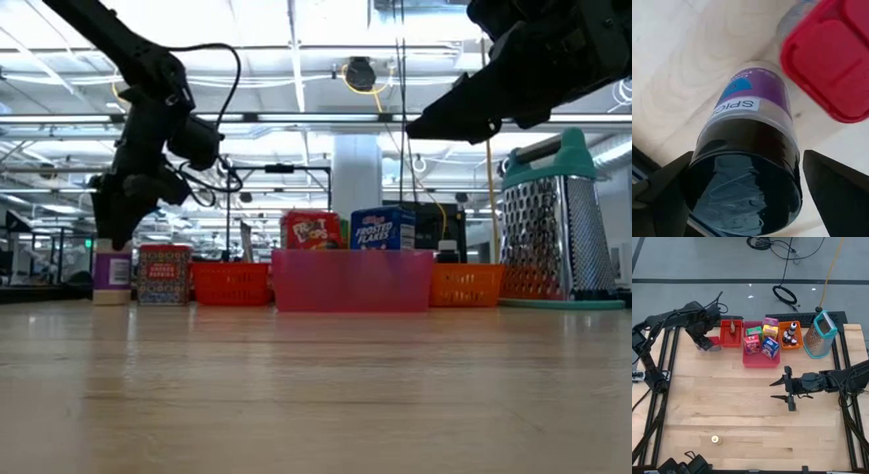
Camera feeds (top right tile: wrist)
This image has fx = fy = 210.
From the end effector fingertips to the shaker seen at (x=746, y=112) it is 3.1 cm.
